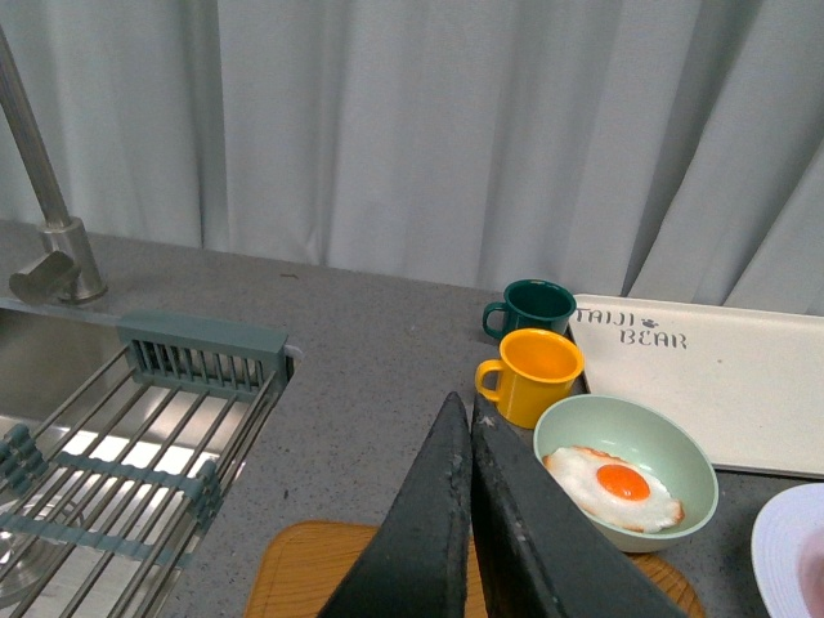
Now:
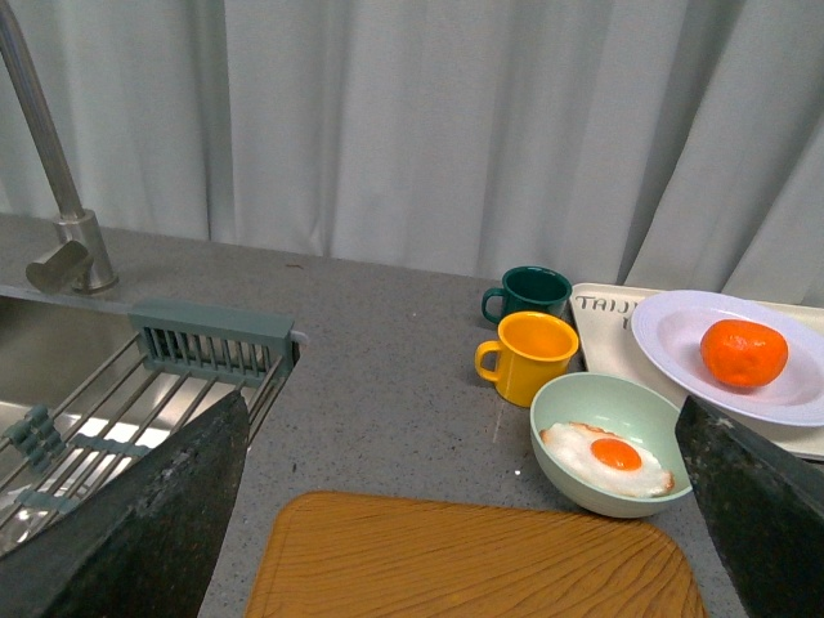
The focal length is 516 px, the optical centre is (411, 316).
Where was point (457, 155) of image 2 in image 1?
[458, 163]
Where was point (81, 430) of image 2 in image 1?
[67, 447]
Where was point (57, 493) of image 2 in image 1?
[40, 513]
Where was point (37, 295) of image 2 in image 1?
[22, 305]
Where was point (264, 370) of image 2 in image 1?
[257, 384]
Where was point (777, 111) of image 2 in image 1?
[789, 121]
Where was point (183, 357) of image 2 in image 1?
[173, 370]
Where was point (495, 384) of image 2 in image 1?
[496, 404]
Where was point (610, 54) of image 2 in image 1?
[618, 61]
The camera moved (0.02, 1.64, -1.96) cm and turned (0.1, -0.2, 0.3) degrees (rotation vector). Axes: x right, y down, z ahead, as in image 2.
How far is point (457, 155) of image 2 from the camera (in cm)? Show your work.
In image 1: (458, 163)
Lens distortion: small
With the camera's turn undone = (458, 163) rotated by (-0.1, 0.2, -0.3) degrees = (459, 164)
Parallax in y = 164 - 155 = 9 px, too small to triangulate
Estimated depth ~ 61.6 cm
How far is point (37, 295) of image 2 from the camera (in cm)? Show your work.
In image 1: (22, 305)
Lens distortion: small
With the camera's turn undone = (22, 305) rotated by (-0.1, 0.2, -0.3) degrees = (25, 308)
Parallax in y = 308 - 295 = 13 px
Pixels from centre = 308 - 316 = -8 px
Depth = (focal length * move down - pixels from centre * move ahead) / parallax = (516 * 1.64 - (-8) * (-1.96)) / 13 = (846.24 - 15.68) / 13 = 830.56 / 13 = 63.9 cm
